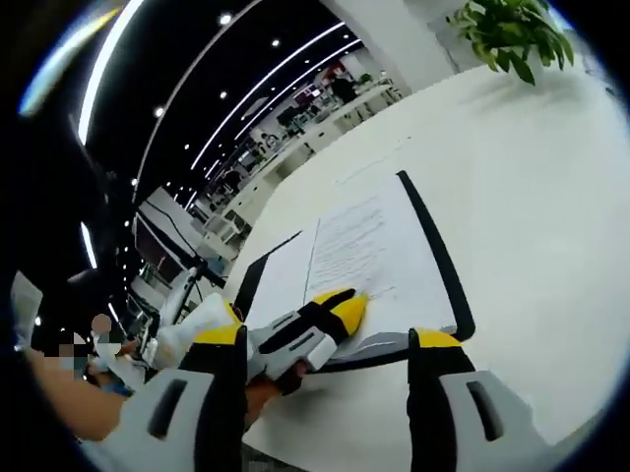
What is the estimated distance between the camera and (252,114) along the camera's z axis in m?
5.078

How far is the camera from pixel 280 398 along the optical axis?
0.666 feet

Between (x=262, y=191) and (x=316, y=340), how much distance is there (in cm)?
270.9

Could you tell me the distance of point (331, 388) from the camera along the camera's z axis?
176 mm

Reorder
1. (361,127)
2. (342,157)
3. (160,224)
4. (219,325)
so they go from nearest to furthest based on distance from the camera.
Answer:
(219,325) → (342,157) → (361,127) → (160,224)

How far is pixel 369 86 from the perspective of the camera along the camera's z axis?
3.852 m

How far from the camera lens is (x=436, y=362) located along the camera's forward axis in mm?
98

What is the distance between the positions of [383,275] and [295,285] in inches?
6.46

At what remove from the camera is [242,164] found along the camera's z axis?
5.412 meters

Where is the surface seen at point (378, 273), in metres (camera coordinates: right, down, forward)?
(0.063, 0.037, 0.230)

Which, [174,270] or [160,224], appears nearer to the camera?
[174,270]

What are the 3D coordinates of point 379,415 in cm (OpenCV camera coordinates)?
(4.8, 15.0, 12.6)

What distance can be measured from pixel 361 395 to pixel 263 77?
18.379 ft

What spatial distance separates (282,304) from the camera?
331 mm

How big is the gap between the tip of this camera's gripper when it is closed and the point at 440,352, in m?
0.077

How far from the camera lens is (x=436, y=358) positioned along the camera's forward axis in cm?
10.3

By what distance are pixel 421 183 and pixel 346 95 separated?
4.313 meters

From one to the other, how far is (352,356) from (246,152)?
6.260 m

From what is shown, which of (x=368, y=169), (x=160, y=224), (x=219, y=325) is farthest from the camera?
(x=160, y=224)

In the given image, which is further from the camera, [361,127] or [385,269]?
[361,127]

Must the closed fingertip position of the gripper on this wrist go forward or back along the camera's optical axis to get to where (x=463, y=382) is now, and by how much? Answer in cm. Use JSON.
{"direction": "back", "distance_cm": 5.5}

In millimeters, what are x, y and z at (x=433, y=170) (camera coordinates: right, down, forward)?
(184, -118, 298)

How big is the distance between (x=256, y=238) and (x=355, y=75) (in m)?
6.690

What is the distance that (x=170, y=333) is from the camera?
0.370ft

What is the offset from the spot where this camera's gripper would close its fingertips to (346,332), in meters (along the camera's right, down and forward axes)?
(0.018, 0.024, 0.055)

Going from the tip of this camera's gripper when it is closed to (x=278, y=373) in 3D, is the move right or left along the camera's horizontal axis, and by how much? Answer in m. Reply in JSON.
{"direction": "left", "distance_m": 0.039}

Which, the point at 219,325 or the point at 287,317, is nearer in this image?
the point at 219,325
